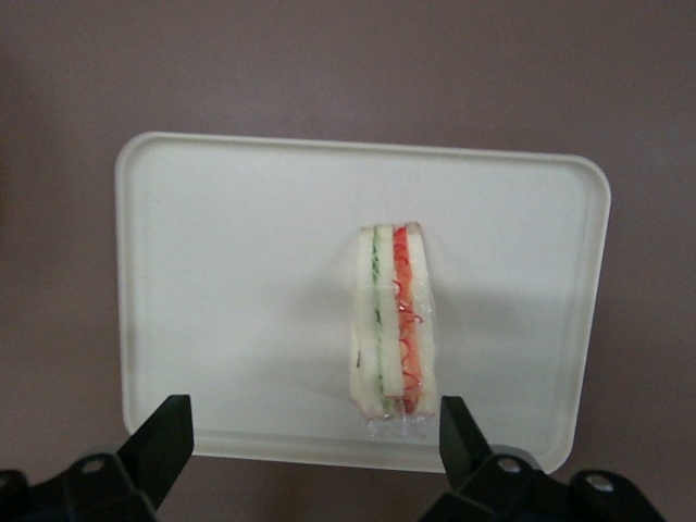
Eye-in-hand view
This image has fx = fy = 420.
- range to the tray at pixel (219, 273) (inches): 13.5
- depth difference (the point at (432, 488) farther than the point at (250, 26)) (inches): 2.1
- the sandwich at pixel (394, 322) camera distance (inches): 11.2
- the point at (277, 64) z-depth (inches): 12.5
